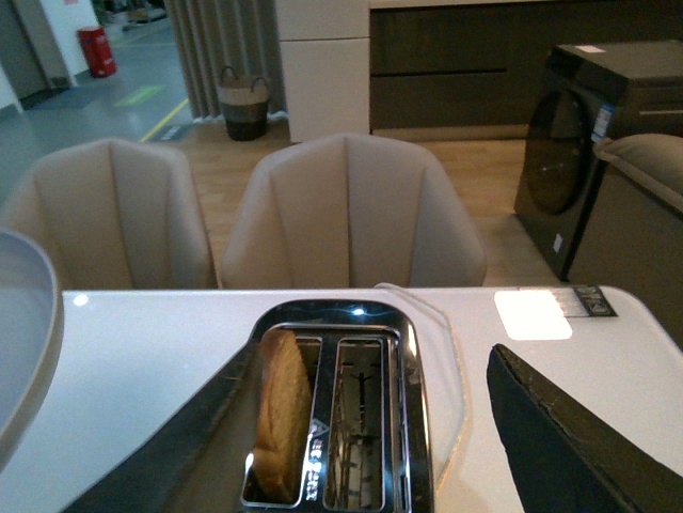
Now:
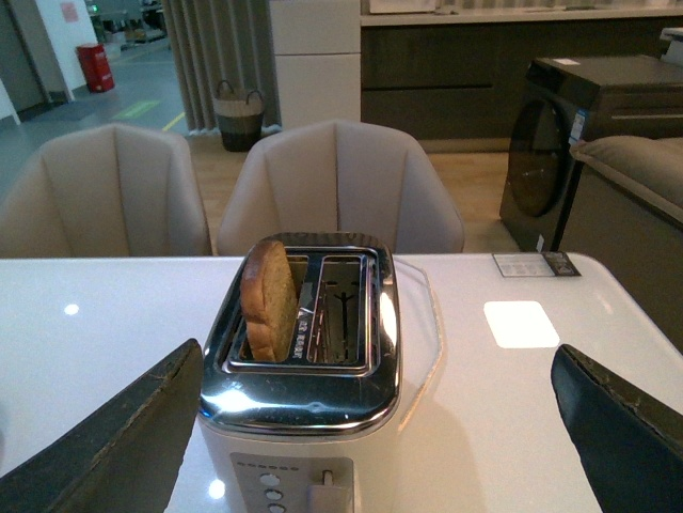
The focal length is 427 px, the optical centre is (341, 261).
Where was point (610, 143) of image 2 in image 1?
[638, 143]
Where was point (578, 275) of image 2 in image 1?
[615, 315]
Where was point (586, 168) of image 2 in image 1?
[610, 168]
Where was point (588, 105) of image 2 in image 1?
[614, 99]
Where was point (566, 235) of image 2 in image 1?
[586, 237]
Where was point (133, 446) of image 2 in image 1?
on the gripper
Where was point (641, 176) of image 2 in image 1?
[673, 181]
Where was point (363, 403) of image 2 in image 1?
out of view
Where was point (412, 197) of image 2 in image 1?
[430, 218]
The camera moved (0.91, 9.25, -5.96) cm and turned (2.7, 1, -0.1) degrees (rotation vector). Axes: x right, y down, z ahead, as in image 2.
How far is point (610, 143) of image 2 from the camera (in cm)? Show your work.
In image 1: (638, 143)
Lens distortion: small
Without the rotation = (638, 143) rotated by (-2.7, -1, 0.1) degrees = (624, 166)
Parallax in y = 166 − 143 = 23 px
Pixels from centre = 166 − 261 = -95 px
Depth = (focal length × move down − pixels from centre × move ahead) ÷ parallax = (427 × 9.25 − (-95) × (-5.96)) ÷ 23 = (3949.75 − 566.2) ÷ 23 = 3383.55 ÷ 23 = 147.1 cm
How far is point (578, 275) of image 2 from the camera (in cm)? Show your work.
In image 1: (615, 315)
Lens distortion: small
Without the rotation = (615, 315) rotated by (-2.7, -1, 0.1) degrees = (606, 335)
Parallax in y = 335 − 275 = 60 px
Pixels from centre = 335 − 261 = 74 px
Depth = (focal length × move down − pixels from centre × move ahead) ÷ parallax = (427 × 9.25 − 74 × (-5.96)) ÷ 60 = (3949.75 − (-441.04)) ÷ 60 = 4390.79 ÷ 60 = 73.2 cm
